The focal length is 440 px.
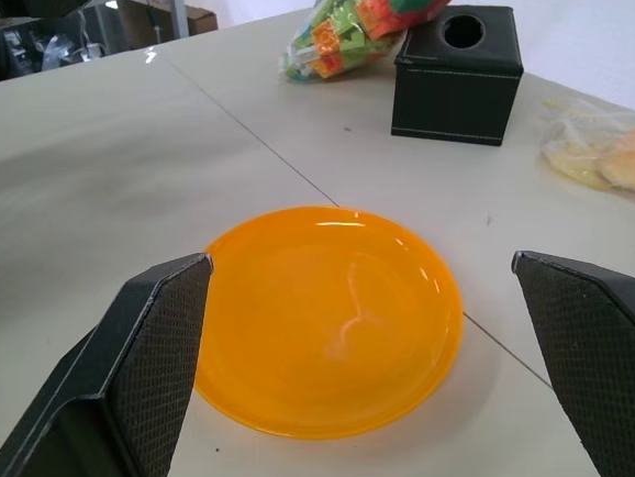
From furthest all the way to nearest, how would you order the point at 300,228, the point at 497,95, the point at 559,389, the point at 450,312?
1. the point at 497,95
2. the point at 300,228
3. the point at 450,312
4. the point at 559,389

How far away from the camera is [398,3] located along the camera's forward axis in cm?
47.0

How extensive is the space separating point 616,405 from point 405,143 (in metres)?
0.453

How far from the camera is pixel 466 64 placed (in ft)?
1.473

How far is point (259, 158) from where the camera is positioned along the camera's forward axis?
1.562ft

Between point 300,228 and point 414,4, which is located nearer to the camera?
point 300,228

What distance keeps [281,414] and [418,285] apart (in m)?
0.140

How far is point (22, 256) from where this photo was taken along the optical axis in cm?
35.8

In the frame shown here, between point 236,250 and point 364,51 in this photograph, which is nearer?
point 236,250

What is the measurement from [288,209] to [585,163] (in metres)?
0.303

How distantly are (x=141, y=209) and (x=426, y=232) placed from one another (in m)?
0.265

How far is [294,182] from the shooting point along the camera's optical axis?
442mm

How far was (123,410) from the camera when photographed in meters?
0.059

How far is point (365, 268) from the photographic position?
34.2 cm

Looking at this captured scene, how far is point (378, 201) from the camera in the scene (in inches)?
16.47

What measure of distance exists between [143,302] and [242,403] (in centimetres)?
19.8

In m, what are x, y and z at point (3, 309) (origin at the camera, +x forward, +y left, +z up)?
(0.316, 0.238, -0.054)

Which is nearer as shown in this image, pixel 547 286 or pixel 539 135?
pixel 547 286

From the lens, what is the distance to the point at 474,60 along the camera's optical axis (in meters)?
0.450

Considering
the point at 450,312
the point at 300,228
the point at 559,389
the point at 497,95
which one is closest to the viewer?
the point at 559,389

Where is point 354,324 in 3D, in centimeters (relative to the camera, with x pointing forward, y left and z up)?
(30.3, -2.5, -6.0)

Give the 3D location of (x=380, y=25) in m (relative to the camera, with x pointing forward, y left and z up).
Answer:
(0.506, -0.072, 0.245)

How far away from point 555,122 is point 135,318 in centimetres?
54.2
